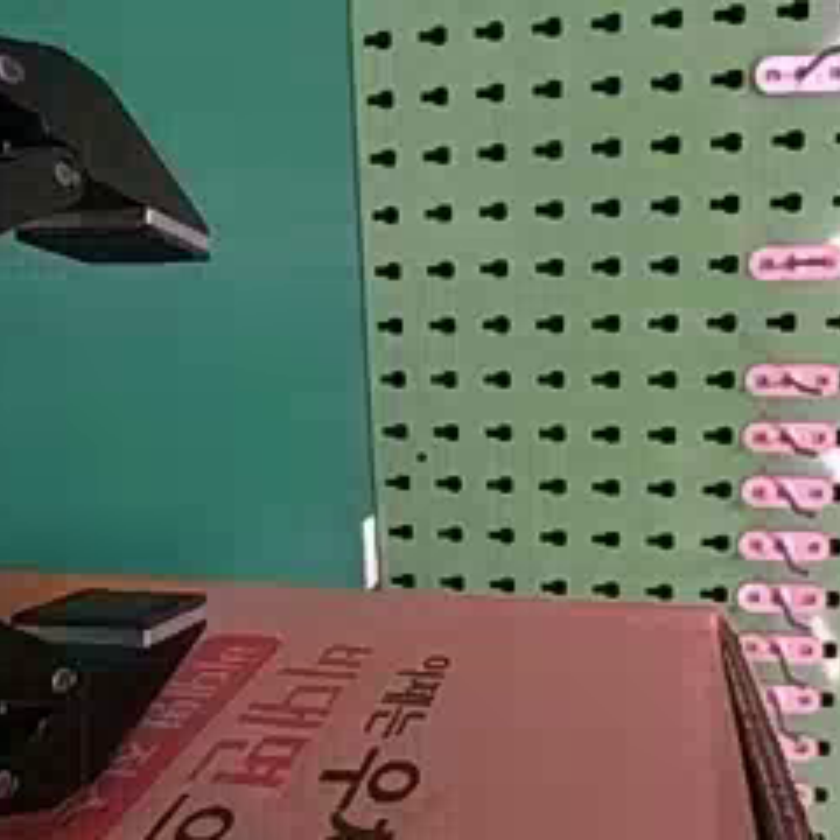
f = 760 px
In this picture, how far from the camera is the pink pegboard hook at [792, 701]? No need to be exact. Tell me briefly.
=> Approximately 706 mm.
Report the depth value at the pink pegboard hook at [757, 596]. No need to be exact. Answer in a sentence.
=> I'd estimate 692 mm.
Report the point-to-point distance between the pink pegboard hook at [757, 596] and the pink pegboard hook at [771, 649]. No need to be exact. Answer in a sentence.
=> I get 54 mm.
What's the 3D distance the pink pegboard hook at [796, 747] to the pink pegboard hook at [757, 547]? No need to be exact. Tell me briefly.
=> Roughly 203 mm in a straight line.
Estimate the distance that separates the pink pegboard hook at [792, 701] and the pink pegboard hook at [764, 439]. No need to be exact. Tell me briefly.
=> Roughly 255 mm in a straight line.
